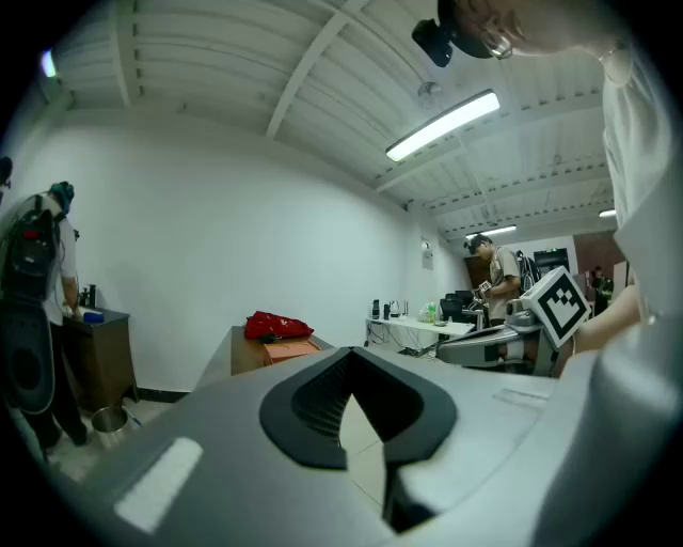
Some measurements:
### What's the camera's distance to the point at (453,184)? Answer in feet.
About 7.2 feet

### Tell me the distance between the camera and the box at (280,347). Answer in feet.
About 2.2 feet

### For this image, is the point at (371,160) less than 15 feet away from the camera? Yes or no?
Yes

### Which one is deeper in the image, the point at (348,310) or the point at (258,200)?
The point at (348,310)

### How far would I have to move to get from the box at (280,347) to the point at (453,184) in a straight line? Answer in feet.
About 10.5 feet

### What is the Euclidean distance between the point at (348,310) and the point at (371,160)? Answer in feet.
About 6.6 feet

